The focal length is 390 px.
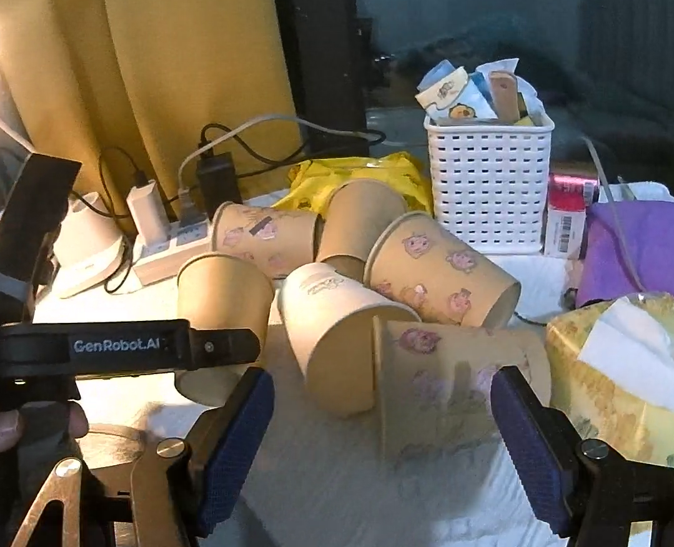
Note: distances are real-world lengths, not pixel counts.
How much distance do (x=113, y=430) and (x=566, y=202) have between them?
38.9cm

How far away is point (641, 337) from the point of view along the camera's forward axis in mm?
131

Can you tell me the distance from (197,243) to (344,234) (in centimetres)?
16.8

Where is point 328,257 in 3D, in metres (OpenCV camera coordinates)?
(-0.006, -0.011, 0.267)

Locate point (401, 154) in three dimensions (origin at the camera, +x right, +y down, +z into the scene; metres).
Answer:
(0.062, -0.119, 0.367)

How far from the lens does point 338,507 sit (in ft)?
0.561

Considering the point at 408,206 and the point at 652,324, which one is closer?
the point at 652,324

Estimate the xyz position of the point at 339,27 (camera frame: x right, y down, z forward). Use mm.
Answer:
(-4, -252, 338)

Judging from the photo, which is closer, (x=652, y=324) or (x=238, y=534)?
(x=652, y=324)

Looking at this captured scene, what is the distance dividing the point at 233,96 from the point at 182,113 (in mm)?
57

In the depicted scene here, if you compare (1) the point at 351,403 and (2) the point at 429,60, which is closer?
(1) the point at 351,403

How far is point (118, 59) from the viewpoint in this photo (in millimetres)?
302

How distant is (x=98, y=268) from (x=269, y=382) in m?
0.369

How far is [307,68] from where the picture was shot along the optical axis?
357mm

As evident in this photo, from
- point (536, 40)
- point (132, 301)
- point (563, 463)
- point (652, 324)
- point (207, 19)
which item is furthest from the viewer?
point (536, 40)

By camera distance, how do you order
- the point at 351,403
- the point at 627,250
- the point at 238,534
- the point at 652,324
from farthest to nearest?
the point at 627,250 > the point at 351,403 > the point at 238,534 > the point at 652,324

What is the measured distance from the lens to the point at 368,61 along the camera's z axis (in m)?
0.378

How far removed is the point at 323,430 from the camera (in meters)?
0.211

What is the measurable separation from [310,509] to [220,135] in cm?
33.0

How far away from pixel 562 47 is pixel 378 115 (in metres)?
0.287

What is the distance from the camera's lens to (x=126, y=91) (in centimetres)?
32.6

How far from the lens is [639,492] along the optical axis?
0.054 m

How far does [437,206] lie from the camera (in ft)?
1.012
